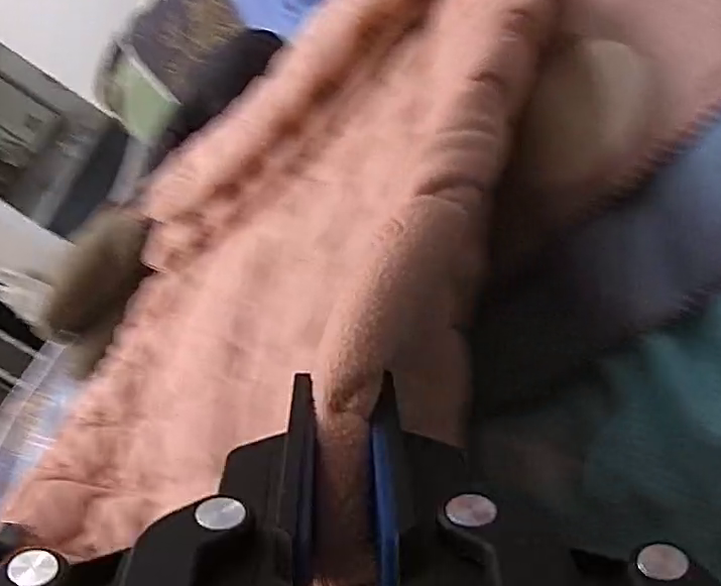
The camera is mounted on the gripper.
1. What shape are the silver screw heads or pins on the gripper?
Round
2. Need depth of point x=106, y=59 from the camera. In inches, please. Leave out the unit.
72
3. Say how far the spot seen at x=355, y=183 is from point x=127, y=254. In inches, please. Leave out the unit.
24
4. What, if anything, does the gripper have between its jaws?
A fold of peach-pink fabric
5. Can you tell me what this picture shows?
A black gripper pinches a fold of soft peach-coloured fabric, with other cloth and a blurry, tilted room behind it.
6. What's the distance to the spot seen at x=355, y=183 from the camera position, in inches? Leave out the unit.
13
